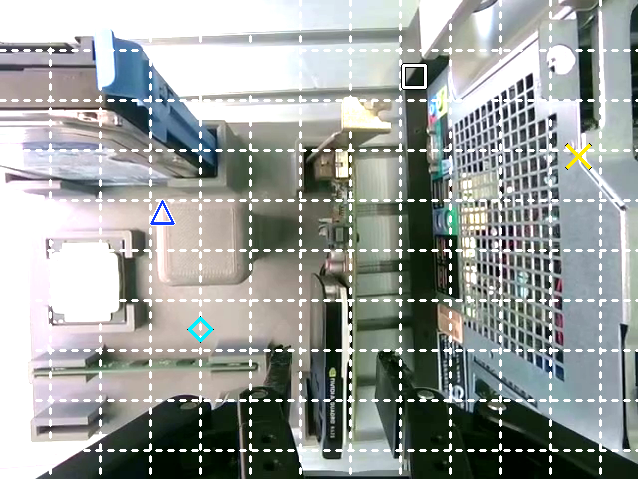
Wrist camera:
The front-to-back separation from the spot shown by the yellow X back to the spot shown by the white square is 12.0 cm.
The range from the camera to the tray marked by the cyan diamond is 26.4 cm.
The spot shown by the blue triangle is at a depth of 12.4 cm.
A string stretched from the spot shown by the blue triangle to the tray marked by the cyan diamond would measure 15.8 cm.
